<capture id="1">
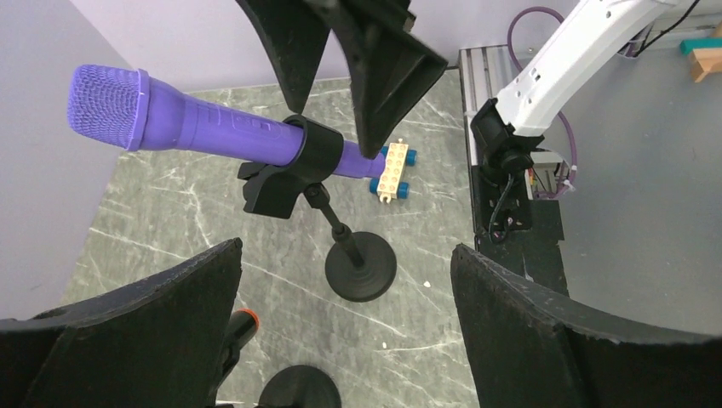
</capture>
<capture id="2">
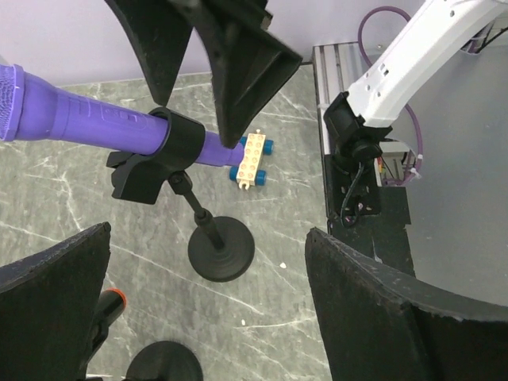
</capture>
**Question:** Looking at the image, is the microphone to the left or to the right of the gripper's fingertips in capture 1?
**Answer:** left

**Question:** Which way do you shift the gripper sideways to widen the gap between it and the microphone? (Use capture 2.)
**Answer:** right

